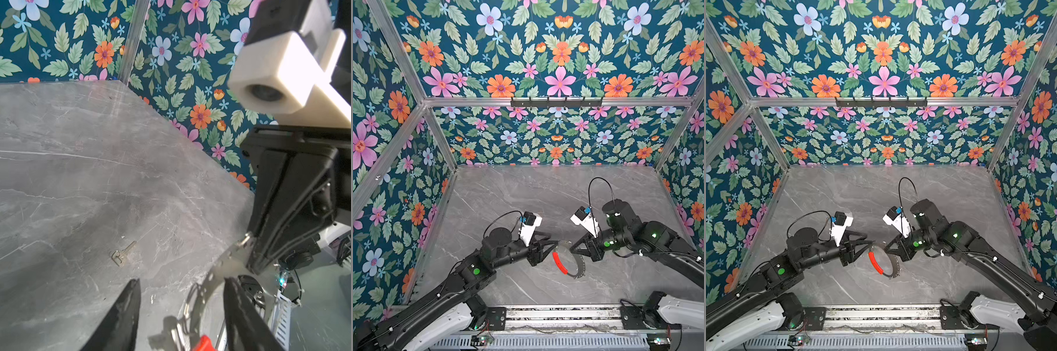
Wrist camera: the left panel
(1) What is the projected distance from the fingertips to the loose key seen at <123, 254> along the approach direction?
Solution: Approx. 7.6 inches
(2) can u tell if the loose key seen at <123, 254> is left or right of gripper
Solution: Left
